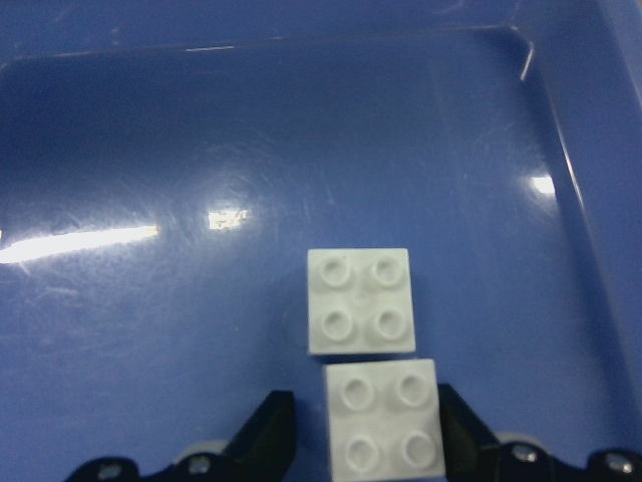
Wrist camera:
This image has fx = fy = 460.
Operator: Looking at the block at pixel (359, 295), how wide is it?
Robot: Something like 0.032 metres.
